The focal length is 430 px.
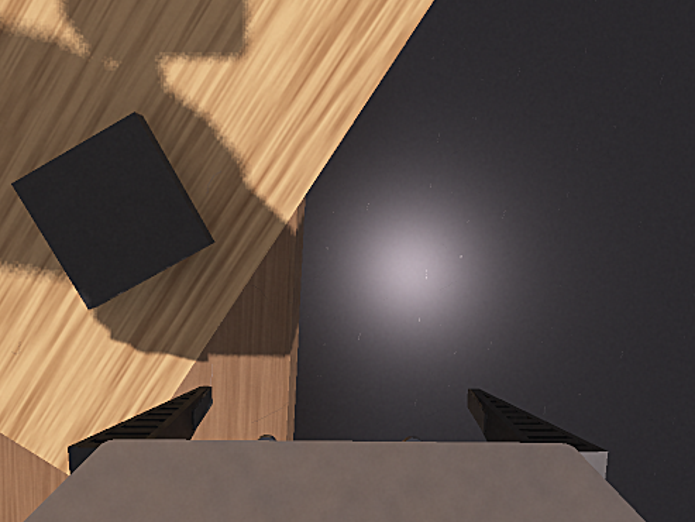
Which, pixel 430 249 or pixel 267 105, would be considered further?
pixel 430 249

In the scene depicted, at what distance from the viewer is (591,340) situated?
3.665ft

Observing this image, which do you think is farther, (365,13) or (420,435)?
(420,435)

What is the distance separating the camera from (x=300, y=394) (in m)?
1.147

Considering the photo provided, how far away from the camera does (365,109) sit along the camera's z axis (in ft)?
3.479

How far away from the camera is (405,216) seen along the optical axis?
108.8cm

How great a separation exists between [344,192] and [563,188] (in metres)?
0.548

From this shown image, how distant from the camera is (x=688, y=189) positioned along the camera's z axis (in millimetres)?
1070

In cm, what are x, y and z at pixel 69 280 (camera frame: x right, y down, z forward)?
(-11.4, 0.8, 17.5)

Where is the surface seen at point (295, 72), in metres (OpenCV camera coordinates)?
(-0.020, -0.072, 0.165)

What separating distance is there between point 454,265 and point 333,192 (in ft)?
1.190

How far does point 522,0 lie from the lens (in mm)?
1026

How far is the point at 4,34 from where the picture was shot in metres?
0.165

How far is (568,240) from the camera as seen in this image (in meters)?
1.089

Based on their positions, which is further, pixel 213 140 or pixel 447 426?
pixel 447 426

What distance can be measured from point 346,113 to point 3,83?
0.134m

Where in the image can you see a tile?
[113, 210]

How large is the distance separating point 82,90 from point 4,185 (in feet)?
0.163
